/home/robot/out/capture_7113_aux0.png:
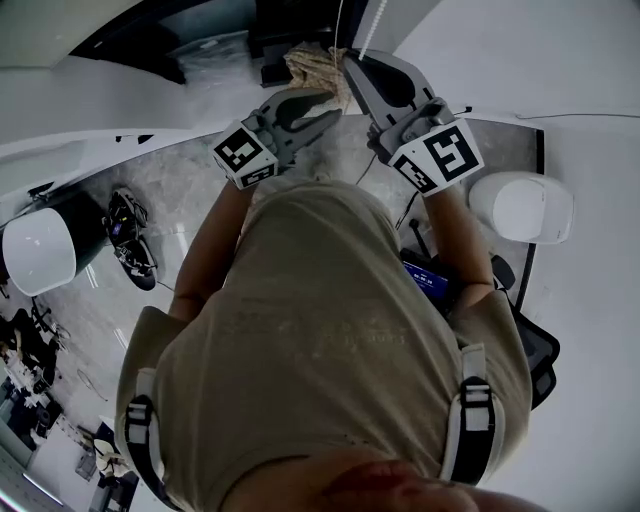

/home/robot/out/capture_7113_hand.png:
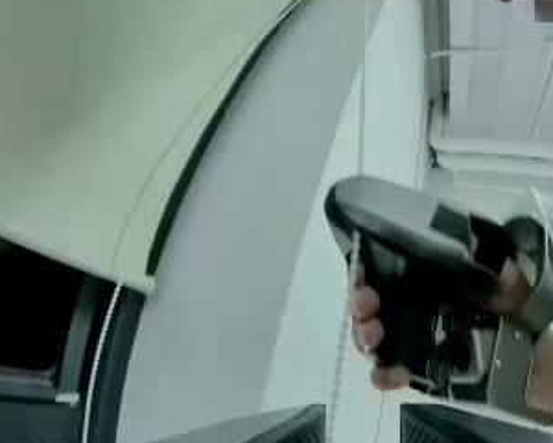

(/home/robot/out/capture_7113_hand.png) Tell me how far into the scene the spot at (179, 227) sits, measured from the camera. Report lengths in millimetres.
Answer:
437 millimetres
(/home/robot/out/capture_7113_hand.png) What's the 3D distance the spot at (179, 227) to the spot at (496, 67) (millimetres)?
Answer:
1950 millimetres
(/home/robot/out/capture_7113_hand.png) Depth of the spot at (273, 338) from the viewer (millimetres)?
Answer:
276 millimetres
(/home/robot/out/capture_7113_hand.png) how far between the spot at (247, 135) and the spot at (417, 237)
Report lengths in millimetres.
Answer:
380 millimetres
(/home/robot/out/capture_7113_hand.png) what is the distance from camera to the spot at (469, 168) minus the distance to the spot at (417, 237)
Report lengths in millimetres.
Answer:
1492 millimetres
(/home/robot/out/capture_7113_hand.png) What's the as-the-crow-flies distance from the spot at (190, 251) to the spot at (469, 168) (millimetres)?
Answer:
1907 millimetres
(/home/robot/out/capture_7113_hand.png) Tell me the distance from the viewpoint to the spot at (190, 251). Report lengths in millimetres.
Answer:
401 millimetres
